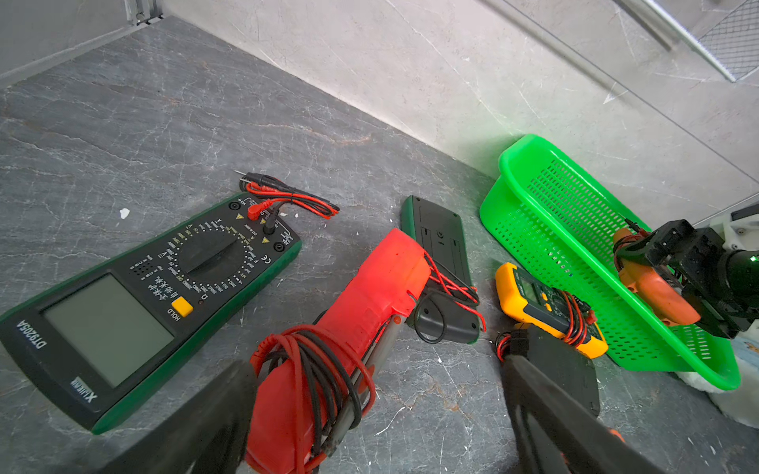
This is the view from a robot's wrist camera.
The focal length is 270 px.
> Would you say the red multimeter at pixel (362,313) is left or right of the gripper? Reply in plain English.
Left for the red multimeter at pixel (362,313).
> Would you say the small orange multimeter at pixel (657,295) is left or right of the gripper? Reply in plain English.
Right for the small orange multimeter at pixel (657,295).
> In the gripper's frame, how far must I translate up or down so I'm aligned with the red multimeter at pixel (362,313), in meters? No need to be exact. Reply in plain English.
The TCP, moving up or down in the gripper's own frame to center on the red multimeter at pixel (362,313), needs to go 0.04 meters down.
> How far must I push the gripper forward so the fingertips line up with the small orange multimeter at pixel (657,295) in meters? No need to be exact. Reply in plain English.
0.21 meters along the approach axis.
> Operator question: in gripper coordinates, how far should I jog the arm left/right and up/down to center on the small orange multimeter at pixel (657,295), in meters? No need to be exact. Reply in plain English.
Shift 0.36 meters to the right and 0.14 meters down.
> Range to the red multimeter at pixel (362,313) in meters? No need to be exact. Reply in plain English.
Around 0.18 meters.
